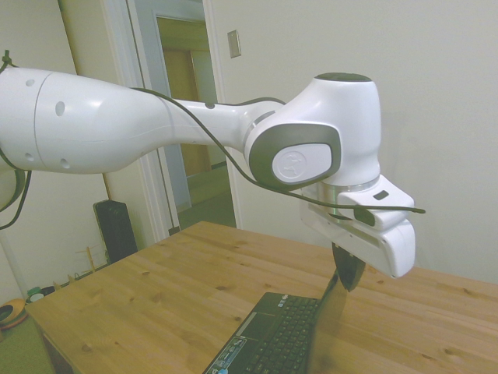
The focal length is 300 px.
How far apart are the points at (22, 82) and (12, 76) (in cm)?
1.3
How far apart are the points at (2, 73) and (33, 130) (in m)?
0.07
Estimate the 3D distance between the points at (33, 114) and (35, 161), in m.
0.05
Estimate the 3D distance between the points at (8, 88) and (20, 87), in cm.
1.0
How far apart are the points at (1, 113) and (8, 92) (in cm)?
2.1
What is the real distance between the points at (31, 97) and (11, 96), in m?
0.02
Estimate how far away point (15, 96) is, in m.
0.29
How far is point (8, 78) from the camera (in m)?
0.29
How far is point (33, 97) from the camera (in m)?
0.29
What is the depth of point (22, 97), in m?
0.29
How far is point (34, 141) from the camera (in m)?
0.30
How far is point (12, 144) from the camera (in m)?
0.29
